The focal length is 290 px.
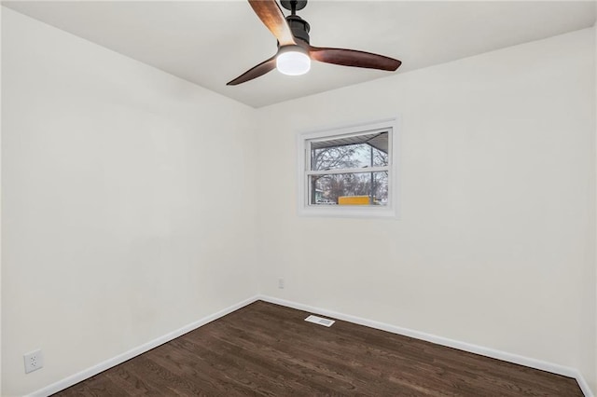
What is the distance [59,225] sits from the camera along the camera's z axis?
1.99 metres

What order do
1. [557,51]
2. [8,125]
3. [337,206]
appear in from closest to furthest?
[8,125] < [557,51] < [337,206]

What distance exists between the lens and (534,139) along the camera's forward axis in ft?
7.13

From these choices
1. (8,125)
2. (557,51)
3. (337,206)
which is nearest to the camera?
(8,125)

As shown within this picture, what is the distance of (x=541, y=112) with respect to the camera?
215 centimetres

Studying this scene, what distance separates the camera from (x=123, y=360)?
232cm

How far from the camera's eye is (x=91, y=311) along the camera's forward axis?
2.15m

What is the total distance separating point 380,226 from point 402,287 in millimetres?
603

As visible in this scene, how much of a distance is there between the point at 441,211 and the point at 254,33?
2.09 m

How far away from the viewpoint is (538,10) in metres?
1.81

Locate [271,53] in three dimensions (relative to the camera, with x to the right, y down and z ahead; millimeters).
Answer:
(-214, -1170, 2332)

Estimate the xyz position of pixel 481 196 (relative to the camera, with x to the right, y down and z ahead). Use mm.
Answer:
(1499, -19, 2365)

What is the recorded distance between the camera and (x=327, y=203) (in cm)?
334

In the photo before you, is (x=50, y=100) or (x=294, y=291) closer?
(x=50, y=100)

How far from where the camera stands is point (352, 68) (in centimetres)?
261

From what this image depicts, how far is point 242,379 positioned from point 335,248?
1.53m

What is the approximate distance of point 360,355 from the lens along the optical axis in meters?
2.39

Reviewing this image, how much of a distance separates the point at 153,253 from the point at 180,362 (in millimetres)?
926

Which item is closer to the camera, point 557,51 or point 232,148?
point 557,51

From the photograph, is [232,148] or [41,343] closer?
[41,343]

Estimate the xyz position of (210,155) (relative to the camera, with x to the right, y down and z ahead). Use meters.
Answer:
(-0.95, -0.47, 3.11)

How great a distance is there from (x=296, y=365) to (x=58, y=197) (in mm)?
2115

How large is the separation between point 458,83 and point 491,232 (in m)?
1.28
